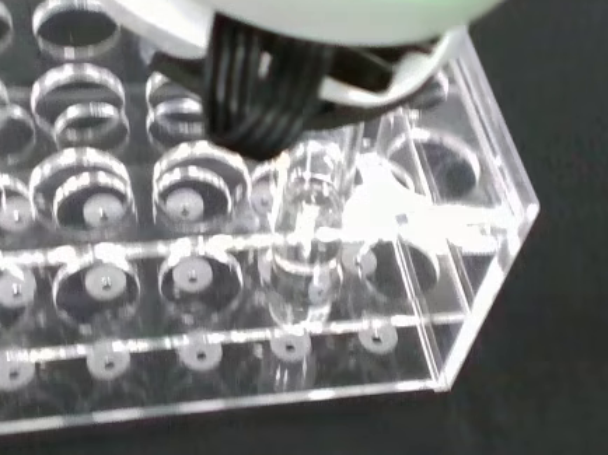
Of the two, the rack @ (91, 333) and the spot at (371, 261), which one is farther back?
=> Probably the spot at (371, 261).
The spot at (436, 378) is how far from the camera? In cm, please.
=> Looks like 22.7 centimetres.
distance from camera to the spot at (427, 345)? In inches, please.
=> The spot at (427, 345) sits about 9.1 inches away.
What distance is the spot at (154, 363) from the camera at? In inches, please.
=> The camera is 8.7 inches from the spot at (154, 363).
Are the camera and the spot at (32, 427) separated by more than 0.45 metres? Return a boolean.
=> False
